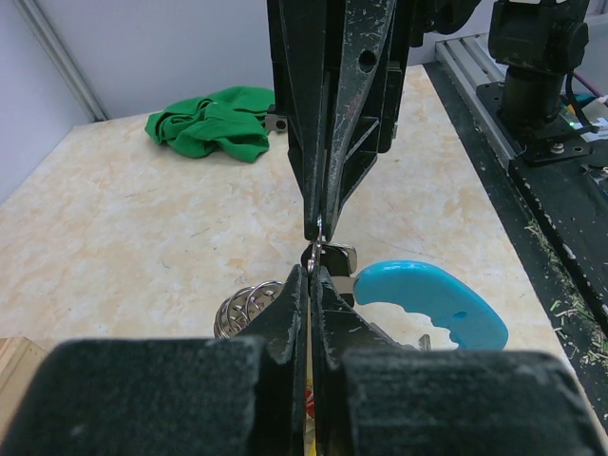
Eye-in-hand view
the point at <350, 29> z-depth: 0.16 metres
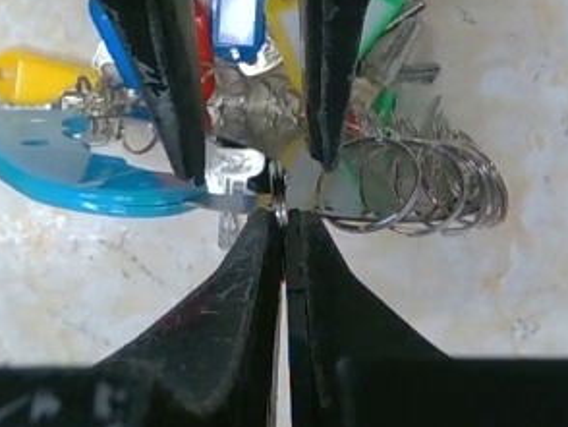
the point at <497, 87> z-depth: 0.31 metres
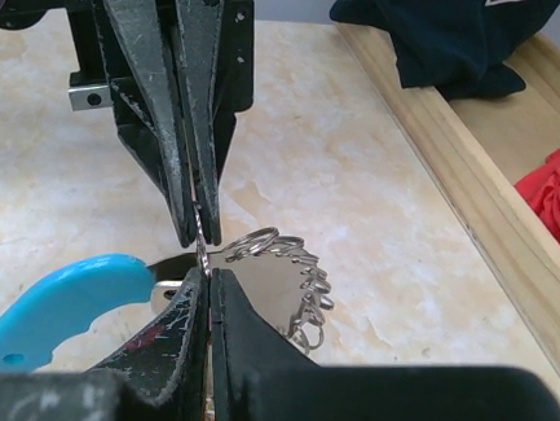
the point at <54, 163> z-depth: 0.40 metres
